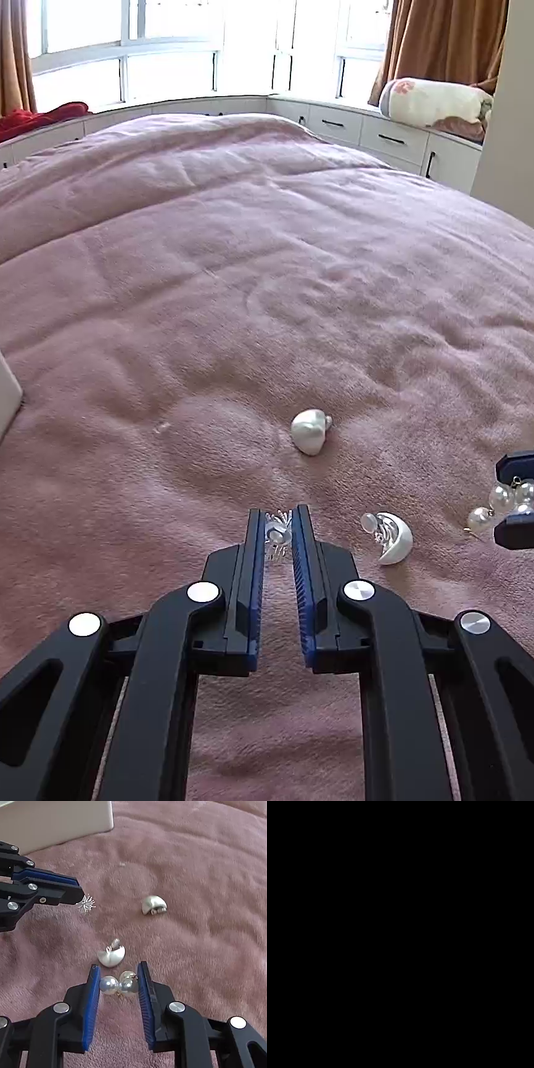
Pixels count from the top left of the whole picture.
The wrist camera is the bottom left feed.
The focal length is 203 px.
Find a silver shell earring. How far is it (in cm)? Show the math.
Position in the image: (153, 905)
Endpoints: (141, 904), (166, 904)
Apparent size = 166 - 141 = 25 px
Physical size ≈ 2.6 cm
Depth = focal length · physical size / apparent size = 203 · 2.6 / 25 = 21.1 cm
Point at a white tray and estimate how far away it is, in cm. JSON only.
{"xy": [40, 810], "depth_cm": 25.0}
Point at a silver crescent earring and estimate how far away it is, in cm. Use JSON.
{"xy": [110, 955], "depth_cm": 17.3}
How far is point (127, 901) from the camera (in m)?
0.21
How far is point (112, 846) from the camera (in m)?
0.28
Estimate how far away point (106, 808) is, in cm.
28.6
